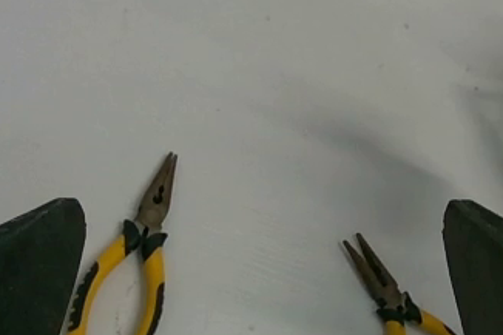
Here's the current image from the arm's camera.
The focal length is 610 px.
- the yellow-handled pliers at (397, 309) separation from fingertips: 37.5 centimeters
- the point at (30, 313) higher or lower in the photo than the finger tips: lower
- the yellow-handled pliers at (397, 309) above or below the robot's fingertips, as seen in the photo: below
